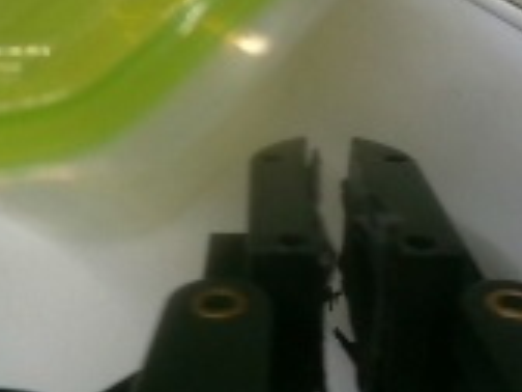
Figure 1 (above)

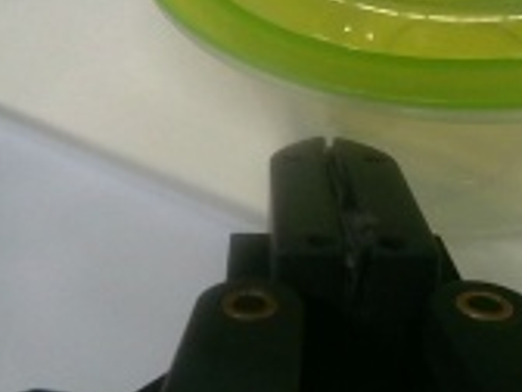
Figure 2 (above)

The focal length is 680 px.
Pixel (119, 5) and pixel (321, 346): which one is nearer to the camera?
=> pixel (321, 346)
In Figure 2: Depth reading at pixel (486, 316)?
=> around 0.075 m
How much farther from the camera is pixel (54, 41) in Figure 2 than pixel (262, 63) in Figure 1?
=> 0.040 m
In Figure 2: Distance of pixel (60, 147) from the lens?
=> around 0.187 m
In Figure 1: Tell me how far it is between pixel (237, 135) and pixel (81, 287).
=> around 0.045 m
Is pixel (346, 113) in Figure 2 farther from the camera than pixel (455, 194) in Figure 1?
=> yes
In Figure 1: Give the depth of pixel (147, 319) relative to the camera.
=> around 0.129 m
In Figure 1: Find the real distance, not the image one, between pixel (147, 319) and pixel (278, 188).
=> around 0.049 m
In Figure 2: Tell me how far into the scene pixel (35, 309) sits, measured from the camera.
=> around 0.162 m
